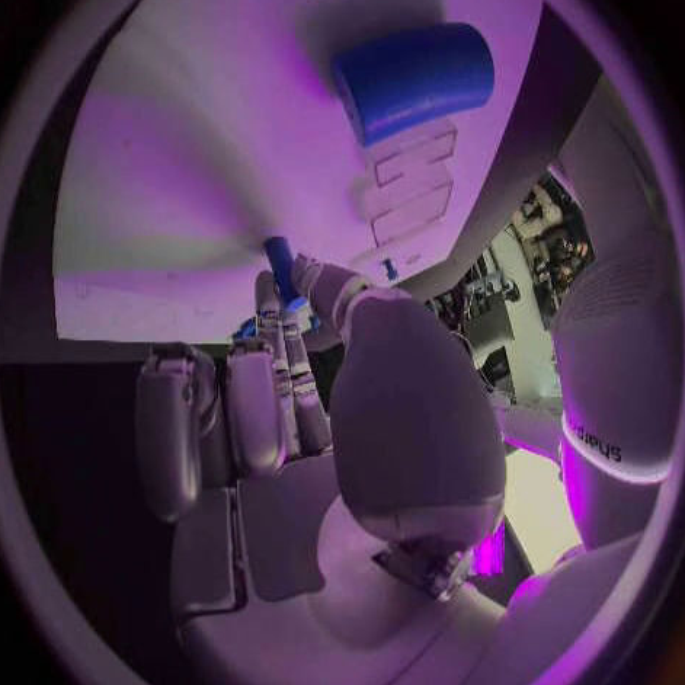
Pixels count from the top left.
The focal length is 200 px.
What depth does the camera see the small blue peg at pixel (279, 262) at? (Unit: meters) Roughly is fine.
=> I'd say 0.12 m.
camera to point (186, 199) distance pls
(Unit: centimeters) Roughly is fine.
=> It's about 7 cm away.
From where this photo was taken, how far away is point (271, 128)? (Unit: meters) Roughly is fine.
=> I'd say 0.06 m.
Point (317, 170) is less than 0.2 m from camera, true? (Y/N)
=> Y
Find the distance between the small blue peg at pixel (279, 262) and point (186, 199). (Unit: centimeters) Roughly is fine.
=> I get 7 cm.
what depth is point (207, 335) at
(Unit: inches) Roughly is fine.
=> 9 in from the camera.
